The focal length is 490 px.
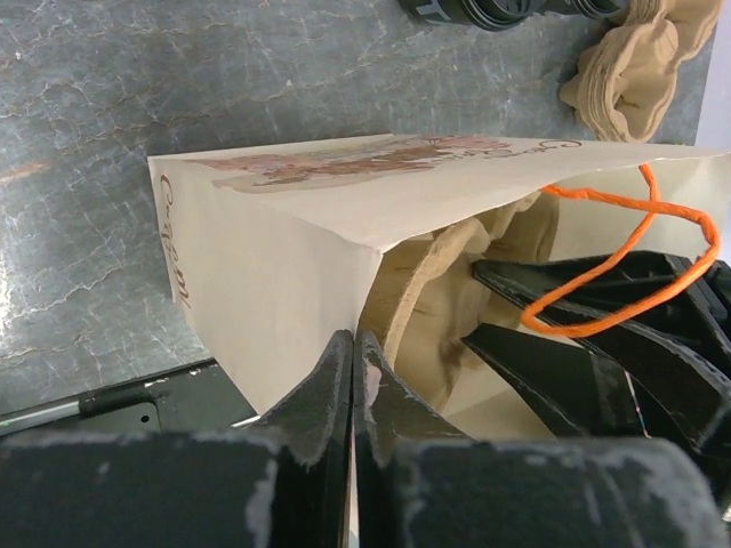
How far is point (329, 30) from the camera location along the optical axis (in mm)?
388

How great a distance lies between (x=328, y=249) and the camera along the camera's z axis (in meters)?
0.141

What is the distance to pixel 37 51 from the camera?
295 millimetres

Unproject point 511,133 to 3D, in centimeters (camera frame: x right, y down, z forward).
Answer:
(15.3, -14.8, 52.1)

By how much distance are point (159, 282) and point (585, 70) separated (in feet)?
1.479

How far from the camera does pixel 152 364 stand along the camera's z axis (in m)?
0.384

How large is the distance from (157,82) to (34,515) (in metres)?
0.358

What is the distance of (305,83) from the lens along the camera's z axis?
39.0 centimetres

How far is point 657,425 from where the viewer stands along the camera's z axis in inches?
7.36

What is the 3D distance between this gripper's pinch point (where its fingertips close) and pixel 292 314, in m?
0.030

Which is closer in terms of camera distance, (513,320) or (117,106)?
(513,320)

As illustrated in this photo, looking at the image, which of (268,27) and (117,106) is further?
(268,27)

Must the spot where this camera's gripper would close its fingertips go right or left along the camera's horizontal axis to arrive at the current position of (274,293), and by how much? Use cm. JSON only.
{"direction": "left", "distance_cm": 2.9}

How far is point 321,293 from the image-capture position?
15.0cm

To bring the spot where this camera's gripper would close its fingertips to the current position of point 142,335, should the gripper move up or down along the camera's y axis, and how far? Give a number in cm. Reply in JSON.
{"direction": "down", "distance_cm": 2.8}

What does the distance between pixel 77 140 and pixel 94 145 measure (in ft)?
0.033

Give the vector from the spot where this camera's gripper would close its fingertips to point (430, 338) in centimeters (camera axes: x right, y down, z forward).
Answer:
(3.4, 1.1, 8.4)

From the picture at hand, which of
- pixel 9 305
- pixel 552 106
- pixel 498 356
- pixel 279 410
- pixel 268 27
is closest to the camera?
pixel 279 410

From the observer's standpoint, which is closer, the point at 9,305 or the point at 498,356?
the point at 498,356

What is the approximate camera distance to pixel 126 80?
1.063 ft

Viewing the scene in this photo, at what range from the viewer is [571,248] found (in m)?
0.258

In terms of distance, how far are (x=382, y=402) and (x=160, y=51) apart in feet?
1.079

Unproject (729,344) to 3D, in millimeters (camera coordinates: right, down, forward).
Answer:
(111, 22, 151)

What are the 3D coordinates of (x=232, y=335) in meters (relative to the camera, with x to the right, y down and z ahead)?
(-0.062, 0.029, 0.230)

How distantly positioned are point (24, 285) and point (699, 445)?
0.373 m

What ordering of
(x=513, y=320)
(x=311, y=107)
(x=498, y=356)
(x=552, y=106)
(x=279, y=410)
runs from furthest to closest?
(x=552, y=106) → (x=311, y=107) → (x=513, y=320) → (x=498, y=356) → (x=279, y=410)

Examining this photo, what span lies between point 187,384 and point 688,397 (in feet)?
1.170
